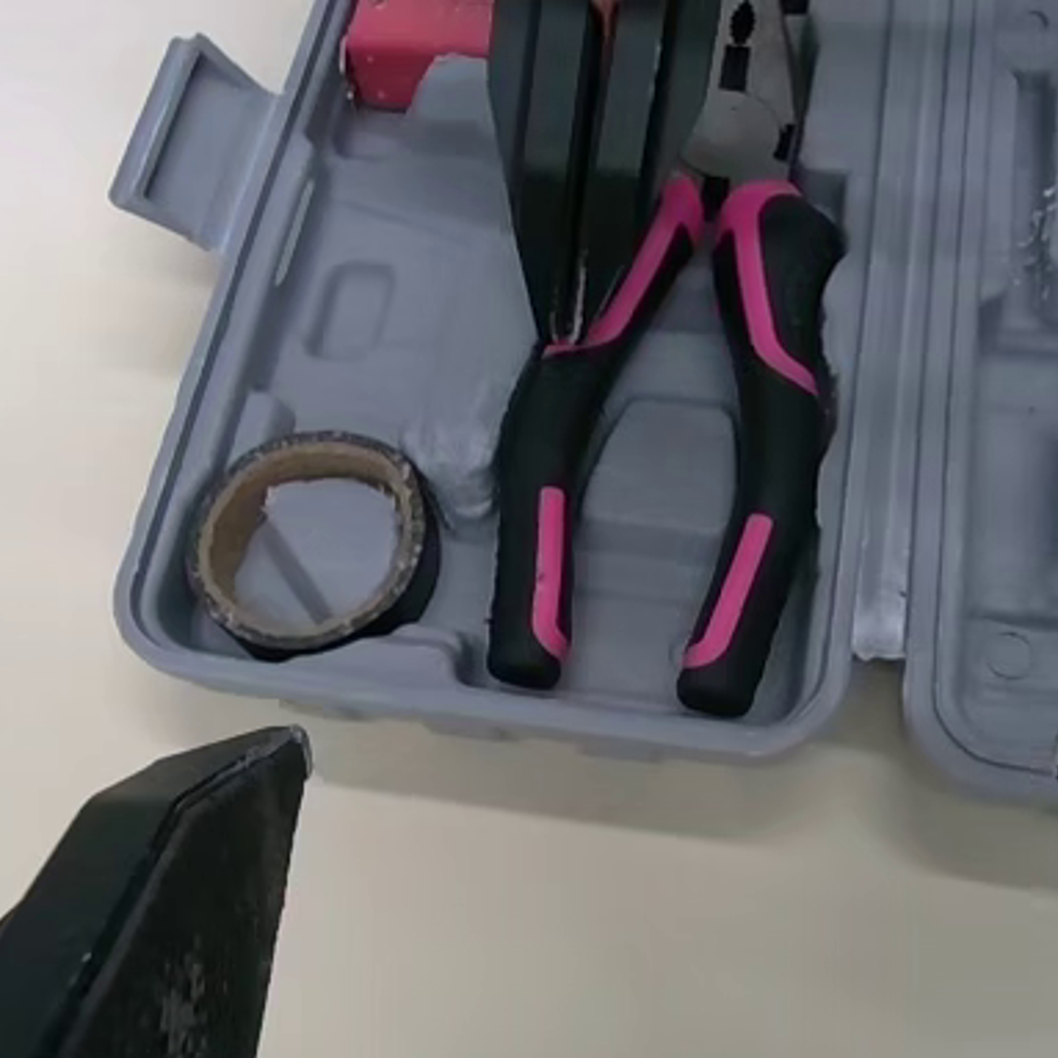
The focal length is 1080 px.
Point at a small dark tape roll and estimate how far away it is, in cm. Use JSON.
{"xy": [302, 459], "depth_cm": 19.3}
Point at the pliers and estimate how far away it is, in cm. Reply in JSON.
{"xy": [774, 241], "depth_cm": 18.9}
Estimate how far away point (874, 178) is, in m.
0.202
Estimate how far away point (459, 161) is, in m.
0.218
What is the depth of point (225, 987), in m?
0.077
